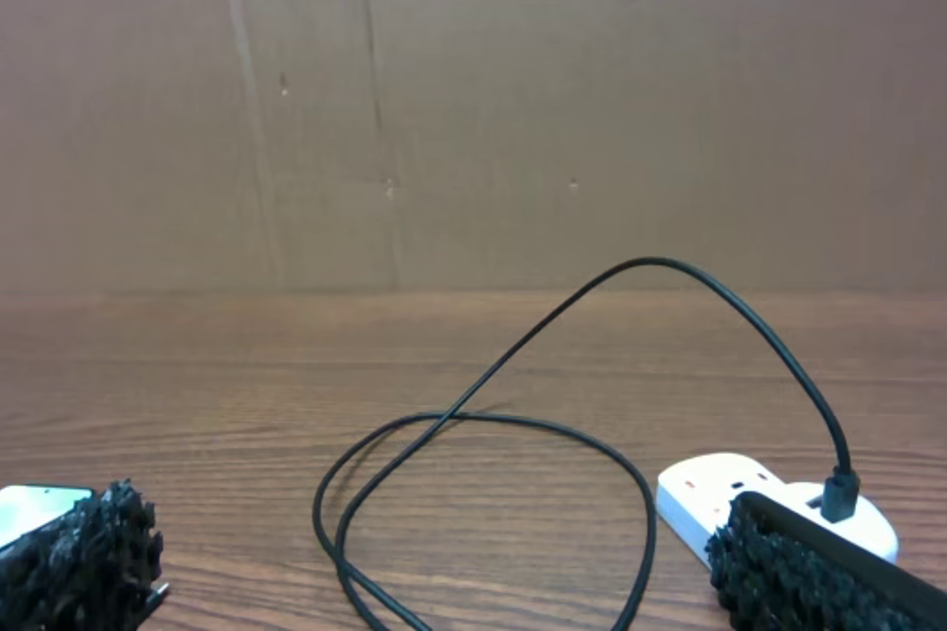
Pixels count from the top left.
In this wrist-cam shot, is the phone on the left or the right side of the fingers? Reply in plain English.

To grasp the phone, the jaws have to slide left.

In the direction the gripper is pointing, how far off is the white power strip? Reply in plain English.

For the fingertips to be even with the white power strip, the arm must advance 6.9 inches.

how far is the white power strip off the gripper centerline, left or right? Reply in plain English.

In the left-right direction, the white power strip is displaced from the claw by 5.6 inches right.

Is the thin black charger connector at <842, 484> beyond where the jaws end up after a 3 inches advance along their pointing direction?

yes

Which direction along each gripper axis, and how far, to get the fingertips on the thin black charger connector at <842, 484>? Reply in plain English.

Measured from the fingertips in the gripper's frame, the thin black charger connector at <842, 484> lies 6.3 inches right, 3.6 inches down and 4.4 inches forward.

